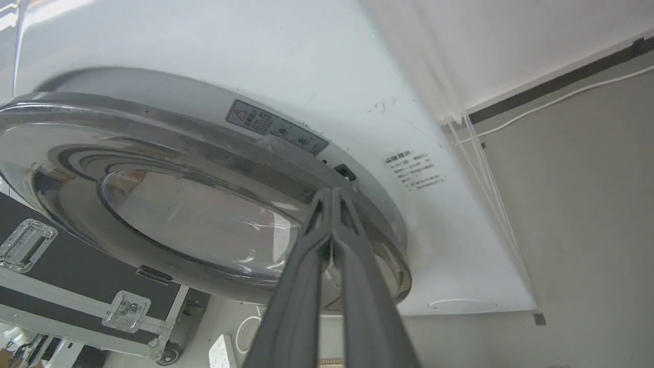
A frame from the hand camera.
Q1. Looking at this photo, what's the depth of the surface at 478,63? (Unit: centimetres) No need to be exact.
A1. I'd estimate 61 cm.

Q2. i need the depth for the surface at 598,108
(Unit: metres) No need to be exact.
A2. 0.58 m.

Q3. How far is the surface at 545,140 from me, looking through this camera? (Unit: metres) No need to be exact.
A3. Its depth is about 0.62 m.

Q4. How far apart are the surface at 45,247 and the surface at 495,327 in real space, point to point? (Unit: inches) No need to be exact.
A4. Estimated: 47 in.

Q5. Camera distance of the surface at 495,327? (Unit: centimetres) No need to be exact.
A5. Approximately 47 cm.

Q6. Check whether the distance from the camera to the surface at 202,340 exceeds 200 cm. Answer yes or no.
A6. No

